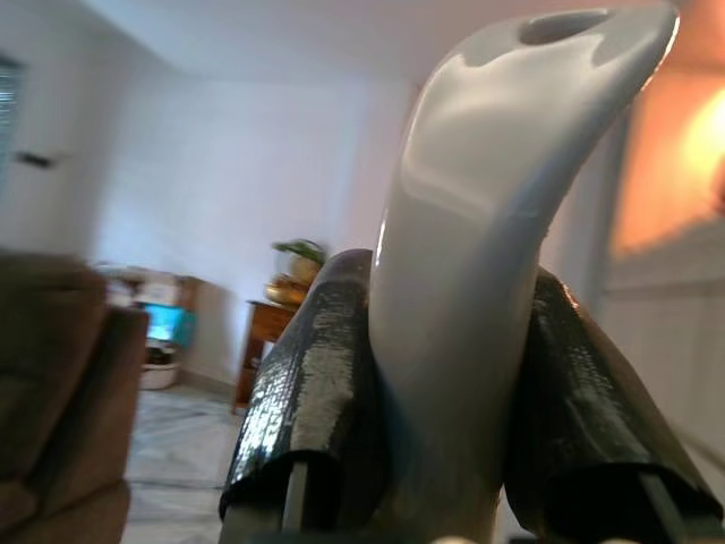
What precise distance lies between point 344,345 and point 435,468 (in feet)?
0.07

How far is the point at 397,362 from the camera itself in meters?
0.06

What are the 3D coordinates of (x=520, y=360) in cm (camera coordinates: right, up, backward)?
(2.1, -1.3, -6.0)

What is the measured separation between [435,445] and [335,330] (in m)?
0.02

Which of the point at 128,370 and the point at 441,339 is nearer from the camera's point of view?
the point at 441,339

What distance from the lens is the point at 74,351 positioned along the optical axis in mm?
854

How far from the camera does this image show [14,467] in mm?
795

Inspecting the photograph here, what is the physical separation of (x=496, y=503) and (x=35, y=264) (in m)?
1.02

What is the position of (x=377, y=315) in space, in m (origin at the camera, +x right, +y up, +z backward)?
(0.002, -0.007, -0.061)

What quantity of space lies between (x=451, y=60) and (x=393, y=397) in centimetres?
4.9

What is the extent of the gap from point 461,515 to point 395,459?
0.042 ft

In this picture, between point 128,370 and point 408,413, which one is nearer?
point 408,413

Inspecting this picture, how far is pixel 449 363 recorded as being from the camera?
0.189 feet

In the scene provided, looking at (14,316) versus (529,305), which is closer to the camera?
(529,305)

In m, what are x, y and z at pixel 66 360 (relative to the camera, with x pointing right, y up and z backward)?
(-0.553, -0.179, -0.842)

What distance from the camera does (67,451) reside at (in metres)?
0.85

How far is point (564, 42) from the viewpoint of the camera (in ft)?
0.20

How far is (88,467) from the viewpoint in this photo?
34.91 inches

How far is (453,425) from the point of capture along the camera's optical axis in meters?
0.06

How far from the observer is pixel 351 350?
6.0 centimetres

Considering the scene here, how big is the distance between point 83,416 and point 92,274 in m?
0.27
